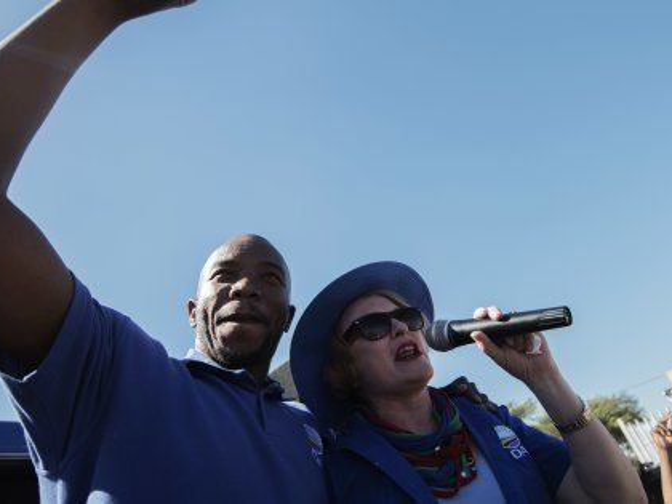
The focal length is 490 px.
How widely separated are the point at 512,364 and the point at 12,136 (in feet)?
6.34

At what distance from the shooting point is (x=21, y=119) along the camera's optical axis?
3.88 ft

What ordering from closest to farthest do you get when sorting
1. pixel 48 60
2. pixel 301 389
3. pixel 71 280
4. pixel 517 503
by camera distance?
pixel 48 60, pixel 71 280, pixel 517 503, pixel 301 389

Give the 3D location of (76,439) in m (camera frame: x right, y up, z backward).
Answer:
(-0.75, -0.55, -1.51)

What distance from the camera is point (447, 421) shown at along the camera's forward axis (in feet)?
7.25

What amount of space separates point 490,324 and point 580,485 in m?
0.75

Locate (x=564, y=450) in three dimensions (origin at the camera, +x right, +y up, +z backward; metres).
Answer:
(1.03, -0.89, -2.09)

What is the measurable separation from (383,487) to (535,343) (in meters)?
0.89

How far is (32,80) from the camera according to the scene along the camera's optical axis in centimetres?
120

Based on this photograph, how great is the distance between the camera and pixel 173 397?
67.8 inches

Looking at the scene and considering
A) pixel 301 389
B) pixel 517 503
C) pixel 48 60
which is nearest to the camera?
pixel 48 60

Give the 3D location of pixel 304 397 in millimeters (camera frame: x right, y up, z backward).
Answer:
(-159, -799, -2695)

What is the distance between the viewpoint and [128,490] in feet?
4.80

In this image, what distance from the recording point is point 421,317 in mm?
2566

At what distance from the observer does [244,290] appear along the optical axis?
2609 millimetres

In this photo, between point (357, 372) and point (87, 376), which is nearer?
point (87, 376)

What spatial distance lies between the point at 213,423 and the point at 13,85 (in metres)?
1.17

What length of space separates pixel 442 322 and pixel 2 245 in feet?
5.67

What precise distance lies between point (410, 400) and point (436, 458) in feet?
1.16

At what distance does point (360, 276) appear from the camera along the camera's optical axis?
273 centimetres

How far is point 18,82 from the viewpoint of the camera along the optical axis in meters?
1.18

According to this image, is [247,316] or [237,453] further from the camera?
[247,316]

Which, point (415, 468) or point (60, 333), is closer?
point (60, 333)
